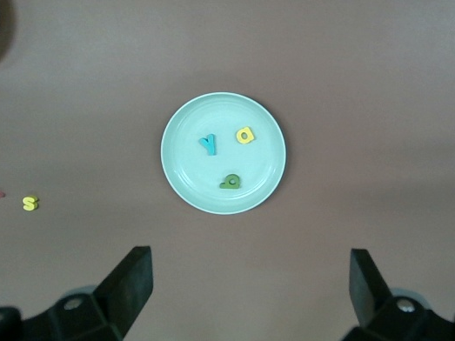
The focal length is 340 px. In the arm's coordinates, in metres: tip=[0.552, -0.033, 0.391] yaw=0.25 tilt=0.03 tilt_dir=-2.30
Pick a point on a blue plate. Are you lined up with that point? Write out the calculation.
Blue plate: pixel (224, 173)
Where the gripper would land: (273, 139)
Gap right in the image ≈ -0.081 m
Gap up in the image ≈ -0.059 m
Image right, in the arm's axes = (cos(yaw), sin(yaw)) = (cos(0.25), sin(0.25)) = (0.969, 0.247)
Image up, in the arm's axes = (-sin(yaw), cos(yaw)) = (-0.247, 0.969)
Move = gap right × image right + gap up × image up = -0.081 × (0.969, 0.247) + (-0.059) × (-0.247, 0.969) = (-0.064, -0.077) m
Goal = tip + move = (0.552, -0.033) + (-0.064, -0.077) = (0.488, -0.110) m
Length of the move = √((-0.064)² + (-0.077)²) = 0.100 m
Lined up (within 0.02 m)? 0.100 ≥ 0.02, so no
